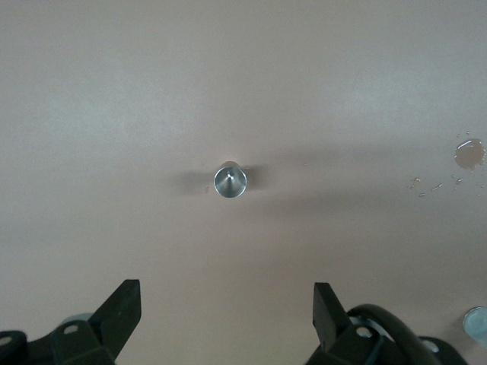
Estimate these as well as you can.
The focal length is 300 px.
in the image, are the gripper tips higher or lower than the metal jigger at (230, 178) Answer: lower
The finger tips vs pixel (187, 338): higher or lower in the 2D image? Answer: higher
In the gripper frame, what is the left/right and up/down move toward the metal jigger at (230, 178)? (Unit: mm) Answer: 13 to the left / 48 up
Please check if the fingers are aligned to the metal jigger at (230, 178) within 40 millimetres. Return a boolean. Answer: false
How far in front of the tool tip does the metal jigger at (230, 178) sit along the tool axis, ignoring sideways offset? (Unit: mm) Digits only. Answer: 288
